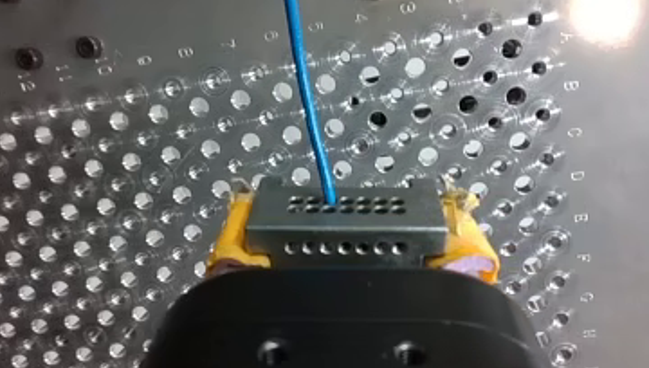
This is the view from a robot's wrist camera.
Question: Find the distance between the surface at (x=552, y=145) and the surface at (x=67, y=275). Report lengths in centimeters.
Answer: 25.6 cm

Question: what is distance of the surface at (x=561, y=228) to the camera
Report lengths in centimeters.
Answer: 26.6 cm

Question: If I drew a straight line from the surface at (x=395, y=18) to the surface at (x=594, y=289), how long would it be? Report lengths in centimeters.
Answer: 16.9 cm

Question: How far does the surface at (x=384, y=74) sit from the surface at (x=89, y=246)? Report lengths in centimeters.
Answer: 17.5 cm

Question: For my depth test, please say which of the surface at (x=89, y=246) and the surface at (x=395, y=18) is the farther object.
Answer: the surface at (x=89, y=246)

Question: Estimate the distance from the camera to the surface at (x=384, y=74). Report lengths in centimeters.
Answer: 24.6 cm

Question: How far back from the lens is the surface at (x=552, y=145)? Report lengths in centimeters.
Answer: 25.6 cm

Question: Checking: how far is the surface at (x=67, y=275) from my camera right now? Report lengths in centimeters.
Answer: 29.3 cm

